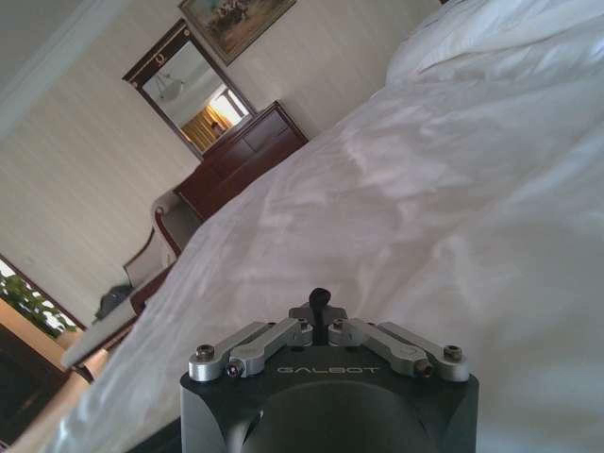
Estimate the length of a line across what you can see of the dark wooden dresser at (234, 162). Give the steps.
Real size ≈ 113.9 cm
Edges: (185, 200), (291, 119)
Size in the image = √((291 - 185)² + (200 - 119)²) = 133 px
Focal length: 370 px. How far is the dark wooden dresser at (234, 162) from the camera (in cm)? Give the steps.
Distance = focal length · real size / size in the image = 370 · 113.9 / 133 = 316.9 cm
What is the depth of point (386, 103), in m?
0.926
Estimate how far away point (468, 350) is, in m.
0.231
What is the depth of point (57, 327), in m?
5.137
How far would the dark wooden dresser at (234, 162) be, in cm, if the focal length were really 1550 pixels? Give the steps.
Distance = focal length · real size / size in the image = 1550 · 113.9 / 133 = 1327.4 cm
